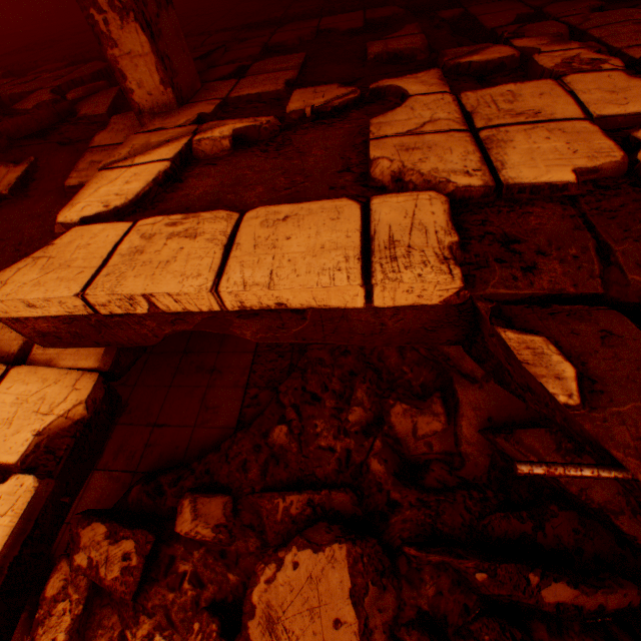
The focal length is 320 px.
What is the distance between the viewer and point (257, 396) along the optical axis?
13.8ft

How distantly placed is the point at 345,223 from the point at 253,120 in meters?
1.37

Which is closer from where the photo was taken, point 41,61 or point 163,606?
point 163,606

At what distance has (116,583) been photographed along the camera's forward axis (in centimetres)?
275

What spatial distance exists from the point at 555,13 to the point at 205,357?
545 centimetres

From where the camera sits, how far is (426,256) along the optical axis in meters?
1.12

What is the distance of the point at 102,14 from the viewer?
2.15 metres

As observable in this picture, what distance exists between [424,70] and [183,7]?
7.53 m

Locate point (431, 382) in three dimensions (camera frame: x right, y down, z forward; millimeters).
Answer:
(1136, 632, 3291)

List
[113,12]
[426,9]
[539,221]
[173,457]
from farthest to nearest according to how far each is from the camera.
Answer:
[426,9] > [173,457] > [113,12] > [539,221]

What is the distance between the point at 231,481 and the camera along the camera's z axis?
323 centimetres

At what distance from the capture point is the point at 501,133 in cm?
160

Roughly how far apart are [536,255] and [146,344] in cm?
169

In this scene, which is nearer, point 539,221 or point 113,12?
point 539,221

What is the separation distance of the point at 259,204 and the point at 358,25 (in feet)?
11.4

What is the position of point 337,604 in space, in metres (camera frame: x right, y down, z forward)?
(0.11, 1.88, 2.12)

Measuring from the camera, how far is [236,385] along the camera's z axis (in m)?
4.35

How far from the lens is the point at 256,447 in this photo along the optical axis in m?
3.44

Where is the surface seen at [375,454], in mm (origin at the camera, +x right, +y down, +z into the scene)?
(507, 1243, 2979)

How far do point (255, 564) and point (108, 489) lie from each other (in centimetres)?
230

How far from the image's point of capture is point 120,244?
57.4 inches

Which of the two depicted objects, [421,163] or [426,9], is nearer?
[421,163]

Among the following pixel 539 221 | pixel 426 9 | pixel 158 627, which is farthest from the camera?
pixel 426 9
